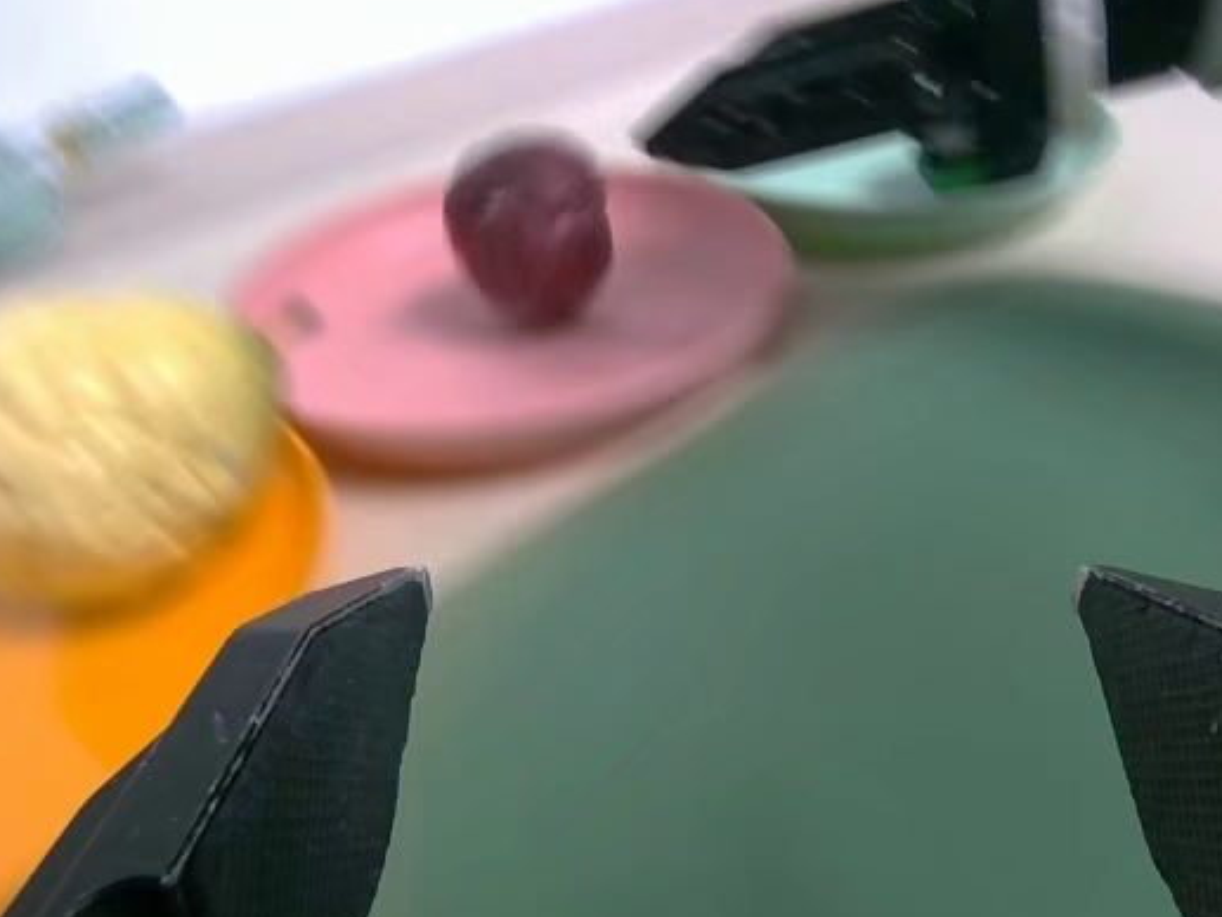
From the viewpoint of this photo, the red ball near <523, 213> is 0.30 metres away.
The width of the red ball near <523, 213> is 0.05 metres.
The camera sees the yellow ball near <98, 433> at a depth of 0.21 metres.
